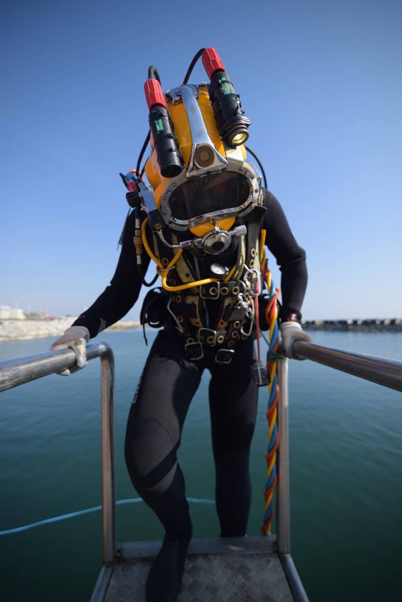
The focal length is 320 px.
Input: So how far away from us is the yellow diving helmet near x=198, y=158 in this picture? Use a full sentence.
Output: In camera coordinates, the yellow diving helmet near x=198, y=158 has a depth of 0.678 m.
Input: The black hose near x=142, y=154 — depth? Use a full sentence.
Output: Looking through the camera, the black hose near x=142, y=154 is about 0.910 m away.
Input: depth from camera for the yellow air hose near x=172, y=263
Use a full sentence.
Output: In this image, the depth of the yellow air hose near x=172, y=263 is roughly 0.763 m.
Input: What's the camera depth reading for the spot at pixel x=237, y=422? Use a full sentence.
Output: From where the picture was taken, the spot at pixel x=237, y=422 is about 0.811 m away.
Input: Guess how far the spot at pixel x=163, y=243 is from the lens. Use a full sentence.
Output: In camera coordinates, the spot at pixel x=163, y=243 has a depth of 0.766 m.
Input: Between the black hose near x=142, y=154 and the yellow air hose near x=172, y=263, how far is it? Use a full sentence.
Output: Taking depth into account, the yellow air hose near x=172, y=263 and the black hose near x=142, y=154 are 0.368 m apart.
